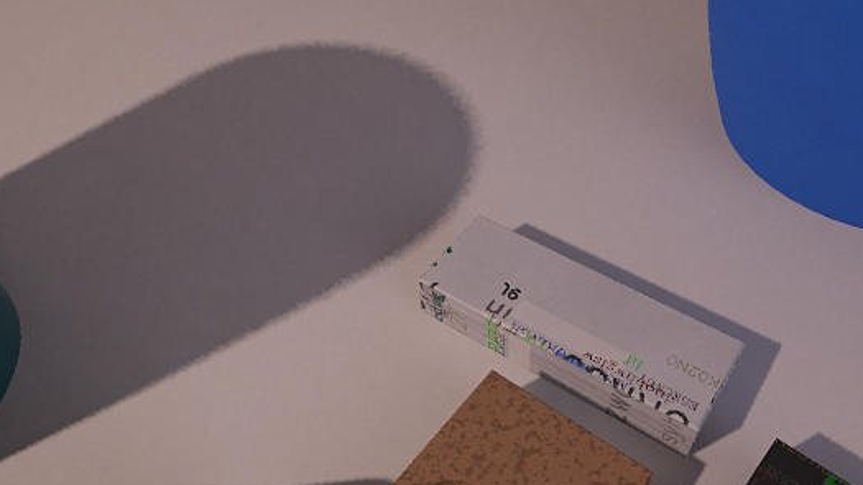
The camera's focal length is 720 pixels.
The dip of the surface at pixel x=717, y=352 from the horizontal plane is 0 deg.
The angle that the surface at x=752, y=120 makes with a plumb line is 16 deg.
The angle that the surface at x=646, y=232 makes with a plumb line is 90 deg.
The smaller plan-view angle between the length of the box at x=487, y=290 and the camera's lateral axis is 37 deg.
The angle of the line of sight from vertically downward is 42 deg.
